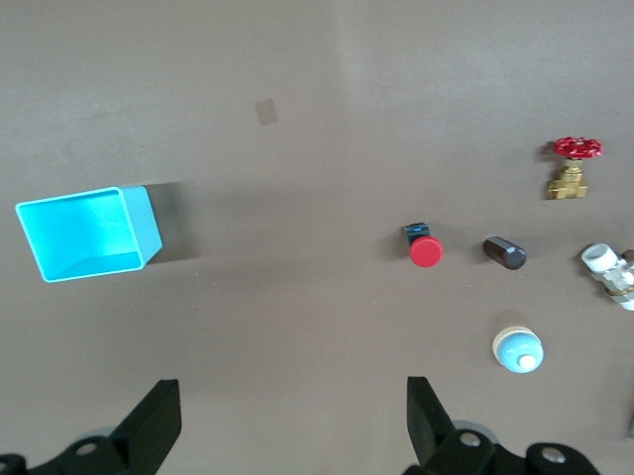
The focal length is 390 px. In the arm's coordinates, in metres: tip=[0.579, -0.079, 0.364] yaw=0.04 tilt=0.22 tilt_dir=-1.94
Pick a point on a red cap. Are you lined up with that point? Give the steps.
Red cap: at (426, 249)
Spot straight below the gripper: (336, 208)
Offset right in the image ~ 0.109 m
Offset up in the image ~ -0.034 m
Image right, in the arm's axes = (cos(yaw), sin(yaw)) = (cos(0.04), sin(0.04)) = (0.999, 0.040)
Image up, in the arm's axes = (-sin(yaw), cos(yaw)) = (-0.040, 0.999)
Move = offset right * image right + offset up * image up = 0.109 * (0.999, 0.040) + (-0.034) * (-0.040, 0.999) = (0.110, -0.030) m
Target = tip + move = (0.579, -0.079) + (0.110, -0.030) = (0.689, -0.109) m
Distance to move = sqrt(0.110**2 + (-0.030)**2) = 0.114 m
Lined up (within 0.02 m)? 0.114 >= 0.02, so no
